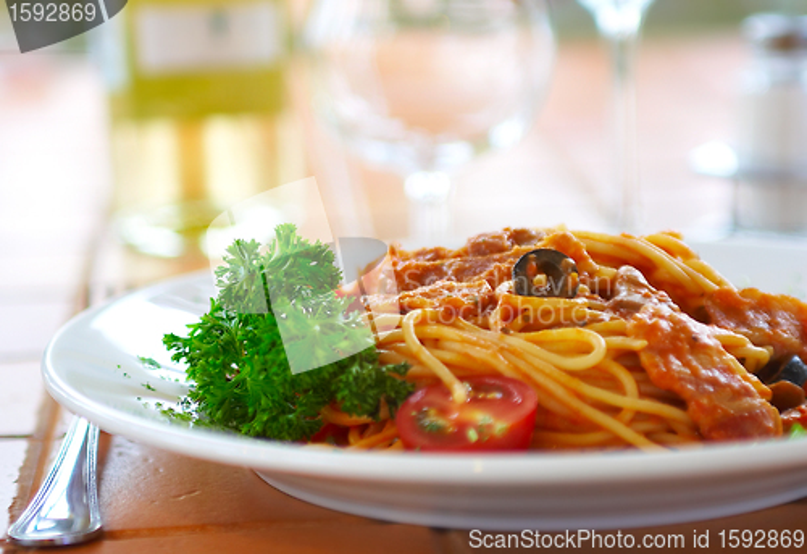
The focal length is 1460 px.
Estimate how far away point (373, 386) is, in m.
0.397
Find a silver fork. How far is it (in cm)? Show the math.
Position in the image: (65, 495)
Opposite edges: (44, 545), (94, 425)
Size in pixels = √((94 - 44)² + (545 - 425)²) = 130 px
True size ≈ 3.4 cm
Depth = focal length × true size / size in pixels = 1460 × 3.4 / 130 = 38.2 cm
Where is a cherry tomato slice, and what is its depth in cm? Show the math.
Position in the image: (470, 419)
Opposite edges: (396, 423), (536, 409)
Size in pixels = √((536 - 396)² + (423 - 409)²) = 141 px
True size ≈ 3.7 cm
Depth = focal length × true size / size in pixels = 1460 × 3.7 / 141 = 38.3 cm
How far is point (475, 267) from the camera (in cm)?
46.9
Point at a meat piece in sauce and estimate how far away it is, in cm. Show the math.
Position in the image: (693, 364)
Opposite edges: (615, 278), (762, 436)
Size in pixels = √((762 - 615)² + (436 - 278)²) = 216 px
True size ≈ 6.1 cm
Depth = focal length × true size / size in pixels = 1460 × 6.1 / 216 = 41.2 cm
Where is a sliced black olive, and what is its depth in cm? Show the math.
Position in the image: (551, 270)
Opposite edges: (514, 270), (578, 278)
Size in pixels = √((578 - 514)² + (278 - 270)²) = 64 px
True size ≈ 1.9 cm
Depth = focal length × true size / size in pixels = 1460 × 1.9 / 64 = 43.3 cm
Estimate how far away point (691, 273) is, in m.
0.466
